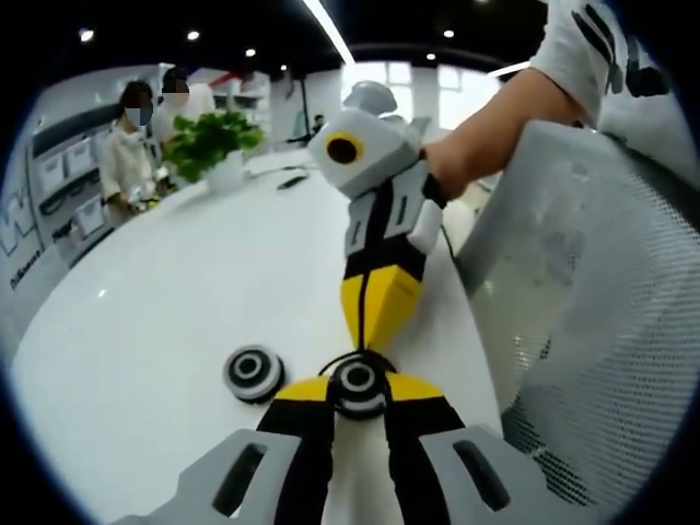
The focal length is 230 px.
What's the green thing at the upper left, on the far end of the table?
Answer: A leafy plant in a white pot.
Give me the range from the camera to the spot at 242,407.
Answer: 0.124 metres
Figure out the depth difference between the spot at 436,119 and the closer small round metal wheel located at 360,378
Answer: 3.483 metres
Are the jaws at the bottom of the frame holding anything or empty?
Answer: They're closed around a round black and silver part.
Given the spot at 223,138 and the spot at 312,234, return the one farther from the camera.
Answer: The spot at 223,138
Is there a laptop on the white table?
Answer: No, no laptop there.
What's the camera's distance to the spot at 287,235?
Answer: 0.331 metres
